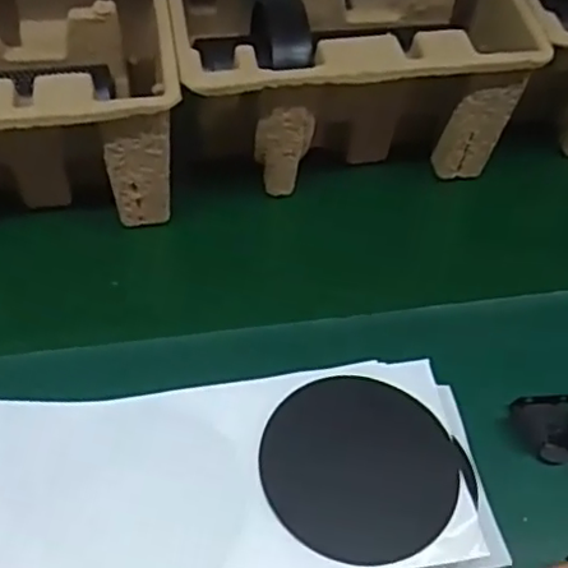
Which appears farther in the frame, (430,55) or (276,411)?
(430,55)

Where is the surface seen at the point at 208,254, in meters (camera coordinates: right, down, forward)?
(-0.059, -0.022, 0.576)

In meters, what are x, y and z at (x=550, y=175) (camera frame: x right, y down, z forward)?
(0.210, -0.085, 0.606)

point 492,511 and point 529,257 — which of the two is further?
point 529,257

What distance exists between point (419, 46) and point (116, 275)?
25.7cm

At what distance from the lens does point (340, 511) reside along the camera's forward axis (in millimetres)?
343

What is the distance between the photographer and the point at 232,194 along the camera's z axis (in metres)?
0.575

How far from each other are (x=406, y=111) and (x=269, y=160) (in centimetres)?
10.5

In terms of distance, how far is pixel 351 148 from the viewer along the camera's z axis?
54.7 centimetres

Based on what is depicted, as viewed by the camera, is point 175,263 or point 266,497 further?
point 175,263

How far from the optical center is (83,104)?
41.5 centimetres

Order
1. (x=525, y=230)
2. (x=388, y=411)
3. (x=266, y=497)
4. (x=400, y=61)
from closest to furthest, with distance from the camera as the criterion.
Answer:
(x=266, y=497) → (x=388, y=411) → (x=400, y=61) → (x=525, y=230)

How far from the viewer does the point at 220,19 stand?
0.538m

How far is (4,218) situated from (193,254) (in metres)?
0.140

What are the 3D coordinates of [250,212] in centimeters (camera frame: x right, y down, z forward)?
(-2.6, -5.5, 58.1)

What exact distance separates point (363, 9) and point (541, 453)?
328 mm

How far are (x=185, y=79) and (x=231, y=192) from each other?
0.147 m

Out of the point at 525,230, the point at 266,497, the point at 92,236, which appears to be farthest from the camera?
the point at 525,230

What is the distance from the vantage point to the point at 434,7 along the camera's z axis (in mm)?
533

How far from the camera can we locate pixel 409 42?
48.3 cm

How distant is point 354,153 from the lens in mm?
550

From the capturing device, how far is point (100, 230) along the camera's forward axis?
0.528 metres

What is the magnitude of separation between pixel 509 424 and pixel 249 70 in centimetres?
25.3
